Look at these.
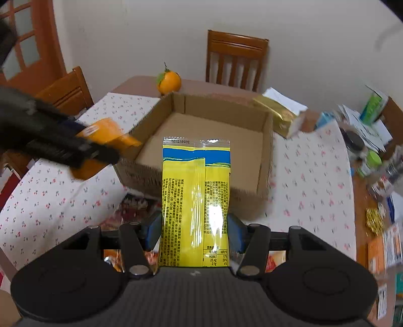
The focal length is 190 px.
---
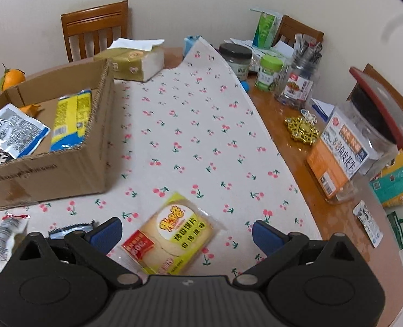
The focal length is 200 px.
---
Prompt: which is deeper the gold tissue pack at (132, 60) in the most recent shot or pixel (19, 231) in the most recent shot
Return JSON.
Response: {"value": "gold tissue pack at (132, 60) in the most recent shot"}

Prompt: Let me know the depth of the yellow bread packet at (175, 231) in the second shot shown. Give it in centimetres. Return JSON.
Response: {"value_cm": 18.1}

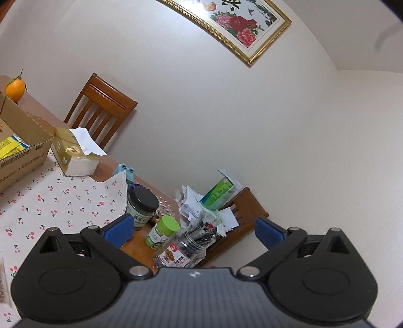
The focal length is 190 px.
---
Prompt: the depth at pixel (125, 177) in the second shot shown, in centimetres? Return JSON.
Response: {"value_cm": 23.6}

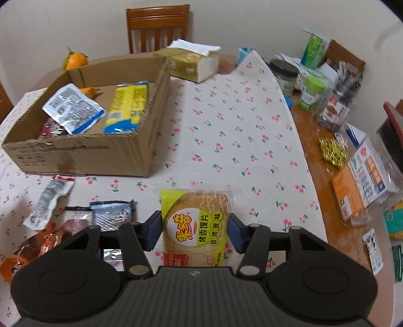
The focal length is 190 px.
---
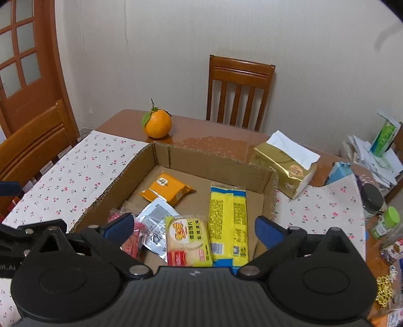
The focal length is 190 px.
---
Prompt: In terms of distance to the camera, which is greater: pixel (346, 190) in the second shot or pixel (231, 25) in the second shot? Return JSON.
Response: {"value": "pixel (231, 25) in the second shot"}

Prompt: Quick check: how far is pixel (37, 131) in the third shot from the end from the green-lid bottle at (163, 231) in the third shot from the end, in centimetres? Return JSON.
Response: {"value_cm": 37.5}

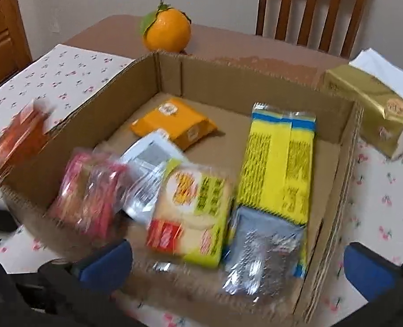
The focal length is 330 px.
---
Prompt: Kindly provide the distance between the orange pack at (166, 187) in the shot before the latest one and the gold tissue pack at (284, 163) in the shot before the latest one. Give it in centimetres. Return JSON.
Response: {"value_cm": 24.2}

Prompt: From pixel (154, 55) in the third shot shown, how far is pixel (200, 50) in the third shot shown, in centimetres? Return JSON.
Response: {"value_cm": 31.4}

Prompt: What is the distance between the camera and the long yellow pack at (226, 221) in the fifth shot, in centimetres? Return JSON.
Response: {"value_cm": 29.1}

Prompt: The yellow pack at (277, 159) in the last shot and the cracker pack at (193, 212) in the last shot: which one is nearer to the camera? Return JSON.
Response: {"value": "cracker pack"}

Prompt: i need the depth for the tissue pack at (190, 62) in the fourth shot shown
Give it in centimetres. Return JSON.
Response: {"value_cm": 35.6}

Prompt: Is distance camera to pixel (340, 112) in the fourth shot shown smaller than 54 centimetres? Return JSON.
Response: {"value": true}

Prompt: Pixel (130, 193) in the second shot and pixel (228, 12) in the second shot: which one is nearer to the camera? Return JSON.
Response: {"value": "pixel (130, 193) in the second shot"}

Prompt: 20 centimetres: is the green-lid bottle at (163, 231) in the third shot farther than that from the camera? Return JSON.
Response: {"value": true}

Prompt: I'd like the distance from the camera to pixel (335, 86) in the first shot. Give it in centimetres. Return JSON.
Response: {"value_cm": 93.2}

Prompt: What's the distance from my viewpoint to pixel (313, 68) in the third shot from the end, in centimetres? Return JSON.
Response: {"value_cm": 85.1}

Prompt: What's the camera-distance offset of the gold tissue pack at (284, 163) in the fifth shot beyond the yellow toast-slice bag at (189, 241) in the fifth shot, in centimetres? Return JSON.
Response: {"value_cm": 11.0}

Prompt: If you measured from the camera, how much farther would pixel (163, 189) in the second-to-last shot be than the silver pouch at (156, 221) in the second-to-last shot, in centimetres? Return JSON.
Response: {"value_cm": 4.2}

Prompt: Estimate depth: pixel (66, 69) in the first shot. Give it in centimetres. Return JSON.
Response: {"value_cm": 142.7}

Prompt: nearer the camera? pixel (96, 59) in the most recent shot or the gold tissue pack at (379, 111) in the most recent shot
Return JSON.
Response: {"value": "gold tissue pack at (379, 111) in the most recent shot"}

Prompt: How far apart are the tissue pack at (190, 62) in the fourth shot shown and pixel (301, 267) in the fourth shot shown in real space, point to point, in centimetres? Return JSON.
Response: {"value_cm": 41.0}

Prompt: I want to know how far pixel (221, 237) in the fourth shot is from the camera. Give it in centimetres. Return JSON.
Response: {"value_cm": 13.4}

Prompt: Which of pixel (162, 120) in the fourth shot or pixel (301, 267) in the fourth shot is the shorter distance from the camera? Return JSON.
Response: {"value": "pixel (301, 267) in the fourth shot"}

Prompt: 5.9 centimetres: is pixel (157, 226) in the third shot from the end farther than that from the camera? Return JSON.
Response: {"value": true}

